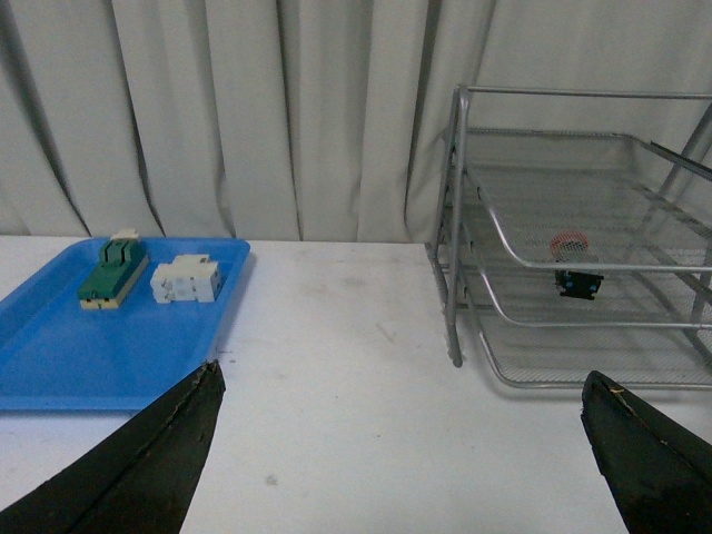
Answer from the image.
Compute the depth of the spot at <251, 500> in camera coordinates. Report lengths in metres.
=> Roughly 0.351 metres.
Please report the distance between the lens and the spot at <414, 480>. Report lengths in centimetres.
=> 36.9 centimetres from the camera.
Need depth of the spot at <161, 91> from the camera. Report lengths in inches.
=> The spot at <161, 91> sits about 23.2 inches away.
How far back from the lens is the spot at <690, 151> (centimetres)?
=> Approximately 53.5 centimetres.
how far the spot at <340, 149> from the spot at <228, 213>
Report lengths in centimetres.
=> It comes to 20.9 centimetres.
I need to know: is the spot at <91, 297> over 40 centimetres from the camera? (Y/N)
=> Y
